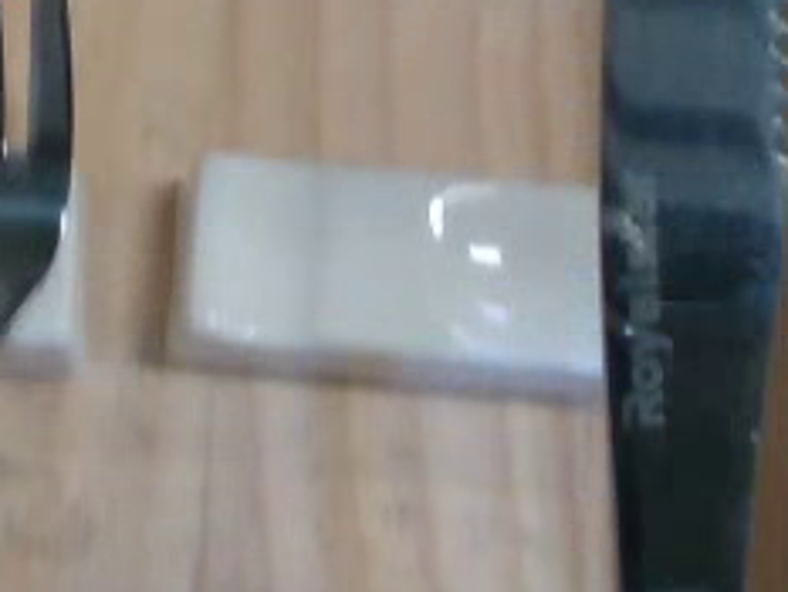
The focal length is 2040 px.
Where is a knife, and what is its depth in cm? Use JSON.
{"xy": [691, 275], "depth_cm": 16.4}
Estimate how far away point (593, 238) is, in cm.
33.3
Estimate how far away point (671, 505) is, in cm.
16.9
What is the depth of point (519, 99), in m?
0.354
